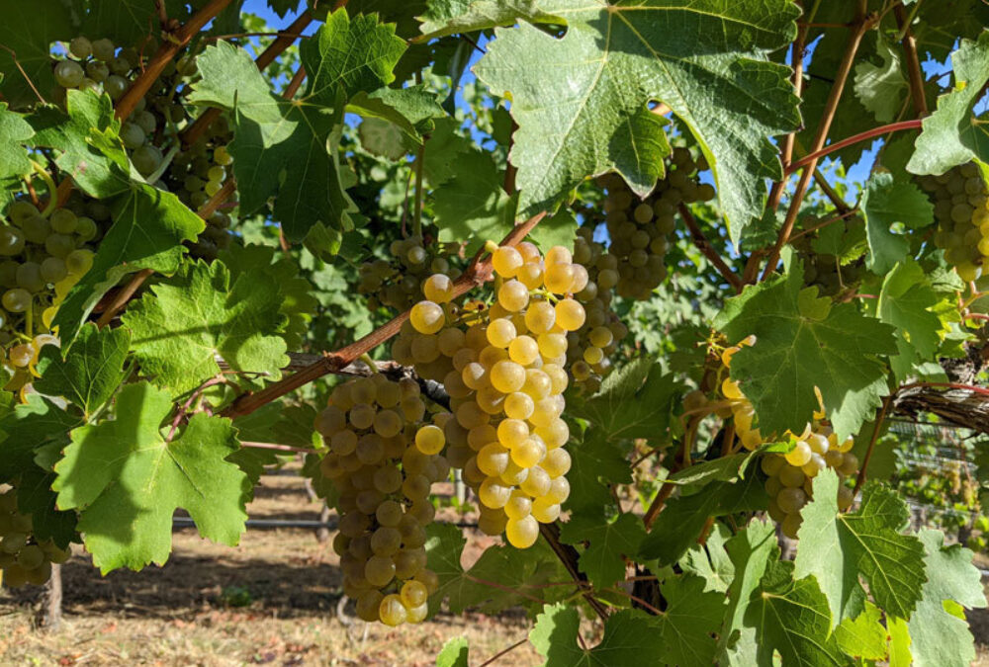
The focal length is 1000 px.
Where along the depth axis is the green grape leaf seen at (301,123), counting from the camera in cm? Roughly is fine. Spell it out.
fifty-three centimetres

